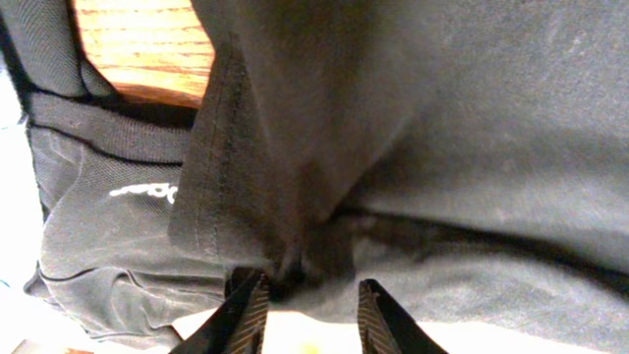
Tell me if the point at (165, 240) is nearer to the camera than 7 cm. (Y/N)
N
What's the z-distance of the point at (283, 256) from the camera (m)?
0.126 m
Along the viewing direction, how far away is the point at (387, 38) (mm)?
94 mm
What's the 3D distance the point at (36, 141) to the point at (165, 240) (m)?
0.068 m
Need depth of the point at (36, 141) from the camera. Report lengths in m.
0.132 m
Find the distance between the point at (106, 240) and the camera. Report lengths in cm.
15.3 cm
